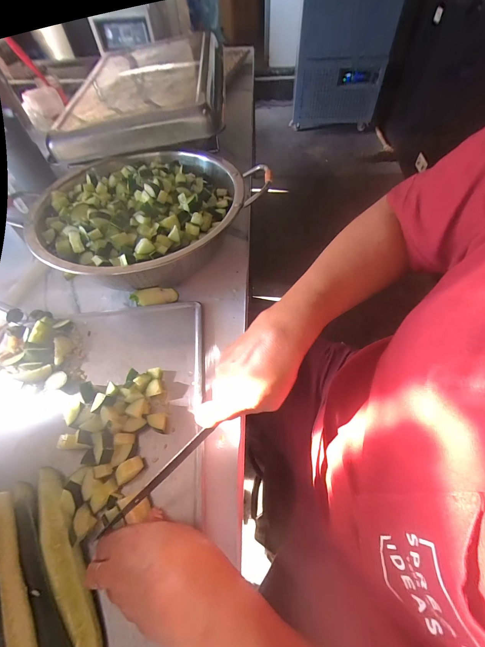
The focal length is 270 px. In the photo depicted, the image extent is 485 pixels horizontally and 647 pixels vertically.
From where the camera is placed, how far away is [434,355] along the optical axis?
0.190m

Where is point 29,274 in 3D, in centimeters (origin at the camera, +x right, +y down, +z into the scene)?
(-39.6, -9.2, 50.2)

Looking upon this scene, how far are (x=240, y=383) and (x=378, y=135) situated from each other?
269.2cm

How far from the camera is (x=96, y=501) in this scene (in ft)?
0.954

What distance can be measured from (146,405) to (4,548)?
0.169 m

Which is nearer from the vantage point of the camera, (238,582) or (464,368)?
(464,368)

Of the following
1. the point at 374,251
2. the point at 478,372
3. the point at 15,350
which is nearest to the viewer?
the point at 478,372

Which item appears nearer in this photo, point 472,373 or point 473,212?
point 472,373

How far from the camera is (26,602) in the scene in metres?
0.232

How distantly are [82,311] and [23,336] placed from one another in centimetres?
9.0

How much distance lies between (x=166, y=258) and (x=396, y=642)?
410 mm

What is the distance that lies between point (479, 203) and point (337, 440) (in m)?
0.233

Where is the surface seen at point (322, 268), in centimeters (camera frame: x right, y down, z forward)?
(8.2, -5.7, 27.8)

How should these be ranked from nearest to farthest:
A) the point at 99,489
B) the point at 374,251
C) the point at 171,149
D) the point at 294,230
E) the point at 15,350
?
1. the point at 374,251
2. the point at 99,489
3. the point at 15,350
4. the point at 171,149
5. the point at 294,230

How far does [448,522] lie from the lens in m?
0.153

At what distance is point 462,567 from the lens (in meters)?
0.134

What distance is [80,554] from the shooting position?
0.879ft

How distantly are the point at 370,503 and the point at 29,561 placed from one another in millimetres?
313

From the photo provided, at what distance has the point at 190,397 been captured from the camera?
35.8 cm

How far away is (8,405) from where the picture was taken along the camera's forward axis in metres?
0.376

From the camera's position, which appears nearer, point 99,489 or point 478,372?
point 478,372

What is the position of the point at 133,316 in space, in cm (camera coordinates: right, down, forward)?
(-18.0, -1.2, 44.6)

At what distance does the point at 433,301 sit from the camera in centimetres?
20.5
